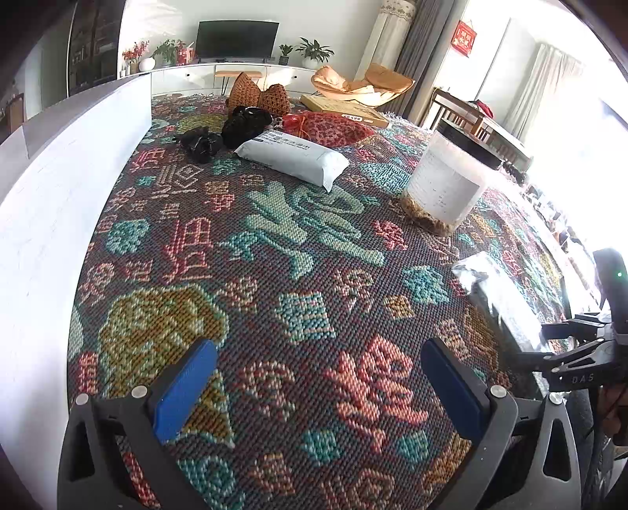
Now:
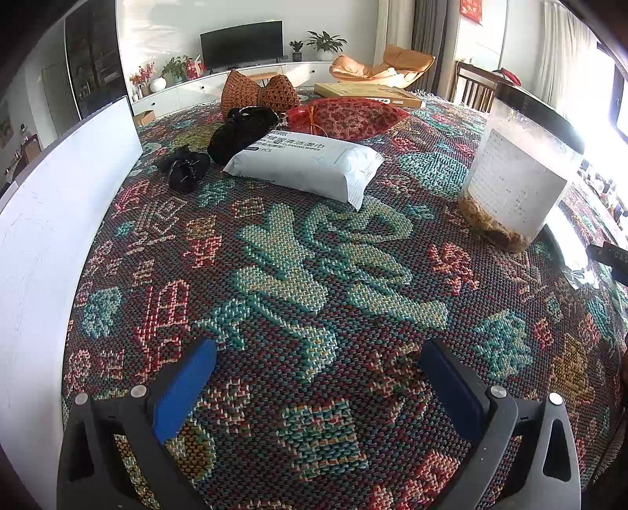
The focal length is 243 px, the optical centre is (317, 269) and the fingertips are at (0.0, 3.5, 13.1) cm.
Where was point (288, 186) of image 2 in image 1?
[280, 170]
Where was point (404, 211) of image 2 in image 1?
[359, 198]
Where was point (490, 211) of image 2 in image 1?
[421, 204]
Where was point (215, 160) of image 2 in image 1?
[225, 144]
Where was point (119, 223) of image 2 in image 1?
[140, 176]
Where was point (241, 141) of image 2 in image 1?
[248, 133]
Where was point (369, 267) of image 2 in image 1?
[333, 225]
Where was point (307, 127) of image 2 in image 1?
[296, 131]
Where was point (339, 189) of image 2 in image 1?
[317, 177]
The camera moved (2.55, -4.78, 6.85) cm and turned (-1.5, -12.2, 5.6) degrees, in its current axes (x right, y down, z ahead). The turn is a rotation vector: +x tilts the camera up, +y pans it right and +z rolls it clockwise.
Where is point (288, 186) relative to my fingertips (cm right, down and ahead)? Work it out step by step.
In image 1: (280, 170)
Lens distortion: too large to triangulate
Depth by eye ≈ 18.1 cm
Right of the camera ≈ -2.3 cm
Down from the camera ≈ -6.6 cm
From the fingertips = (right, down, depth) − fingertips = (-2.3, -6.6, 18.1) − (0.0, 3.5, 13.1) = (-2.3, -10.1, 5.0) cm
Between the fingers? no
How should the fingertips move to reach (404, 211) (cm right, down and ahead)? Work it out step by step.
In image 1: (359, 198)
Lens distortion: small
Corrected for the turn = (359, 198) rotated by (1.5, 12.2, -5.6) degrees = (408, 180)
Disparity in y = 180 − 211 = -31 px
Pixels from centre = 180 − 269 = -89 px
Depth = (focal length × move down − pixels from centre × move ahead) ÷ disparity = (243 × (-4.78) − (-89) × 6.85) ÷ (-31) = (-1161.54 − (-609.65)) ÷ (-31) = -551.89 ÷ (-31) = 17.8 cm
Right of the camera ≈ 6.8 cm
Down from the camera ≈ -4.6 cm
From the fingertips = (right, down, depth) − fingertips = (6.8, -4.6, 17.8) − (0.0, 3.5, 13.1) = (6.8, -8.1, 4.7) cm
Between the fingers? no
